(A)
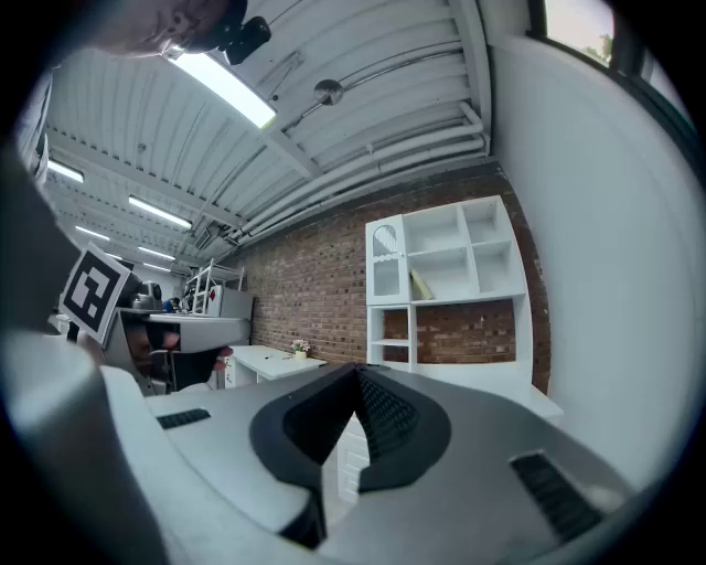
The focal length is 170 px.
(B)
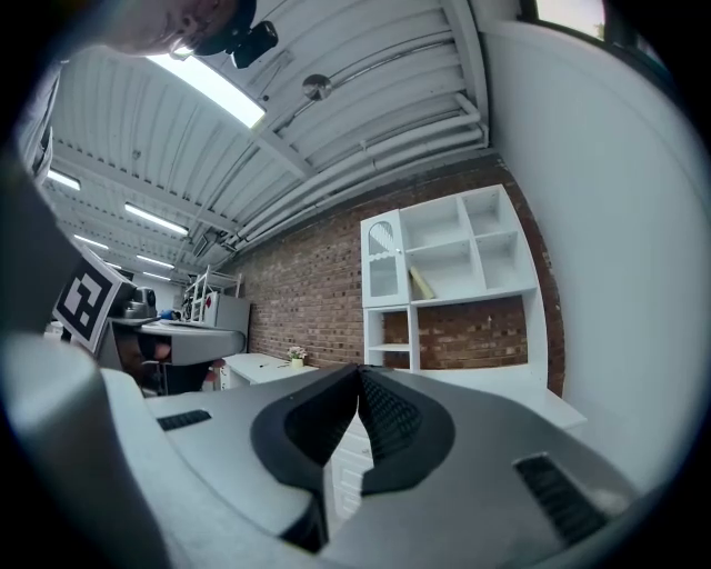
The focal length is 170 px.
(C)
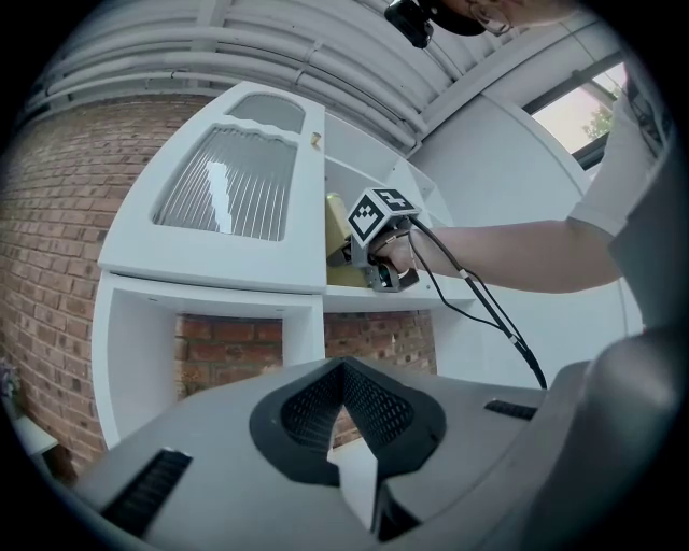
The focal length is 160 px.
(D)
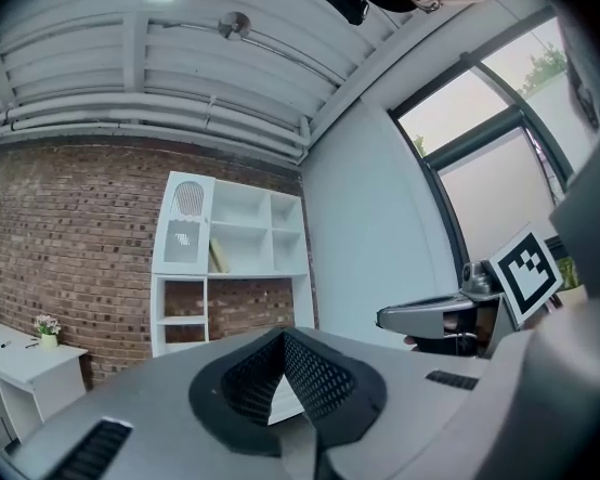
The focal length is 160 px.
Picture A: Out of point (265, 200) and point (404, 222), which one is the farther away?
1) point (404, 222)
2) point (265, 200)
2
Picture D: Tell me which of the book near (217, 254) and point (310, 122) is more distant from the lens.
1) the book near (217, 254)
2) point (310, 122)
2
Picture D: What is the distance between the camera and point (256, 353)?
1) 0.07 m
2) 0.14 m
1
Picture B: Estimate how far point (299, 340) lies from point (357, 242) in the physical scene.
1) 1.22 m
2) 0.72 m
1
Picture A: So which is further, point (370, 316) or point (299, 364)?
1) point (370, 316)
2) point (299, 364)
2
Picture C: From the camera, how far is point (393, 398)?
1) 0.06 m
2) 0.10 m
1
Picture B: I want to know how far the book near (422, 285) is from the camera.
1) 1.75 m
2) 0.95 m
2
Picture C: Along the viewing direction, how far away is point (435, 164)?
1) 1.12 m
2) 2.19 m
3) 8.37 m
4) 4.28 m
1
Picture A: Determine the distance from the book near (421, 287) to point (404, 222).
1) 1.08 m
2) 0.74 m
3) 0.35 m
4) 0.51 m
4
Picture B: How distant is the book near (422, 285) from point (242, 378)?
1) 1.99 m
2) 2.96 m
1
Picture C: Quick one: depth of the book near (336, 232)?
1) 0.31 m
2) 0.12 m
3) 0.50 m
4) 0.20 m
1
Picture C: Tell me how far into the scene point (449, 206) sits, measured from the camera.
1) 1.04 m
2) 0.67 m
1
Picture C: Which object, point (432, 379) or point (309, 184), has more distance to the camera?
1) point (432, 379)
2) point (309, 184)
2
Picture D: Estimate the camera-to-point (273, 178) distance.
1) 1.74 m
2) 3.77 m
1
